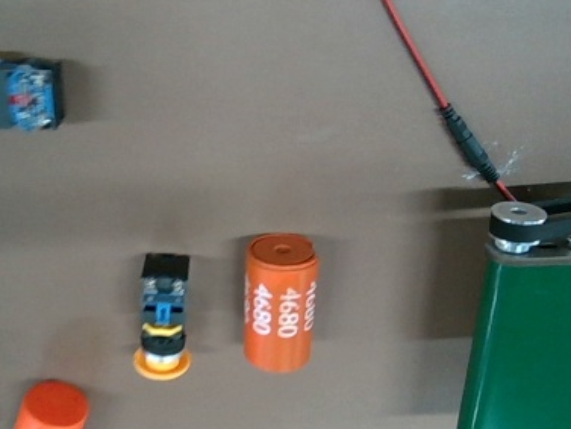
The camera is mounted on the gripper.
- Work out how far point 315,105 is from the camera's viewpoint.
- 35 centimetres
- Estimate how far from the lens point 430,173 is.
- 38 centimetres
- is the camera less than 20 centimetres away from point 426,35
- no
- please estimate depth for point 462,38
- 35 centimetres
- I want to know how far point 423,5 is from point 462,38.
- 3 centimetres
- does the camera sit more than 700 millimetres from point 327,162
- no
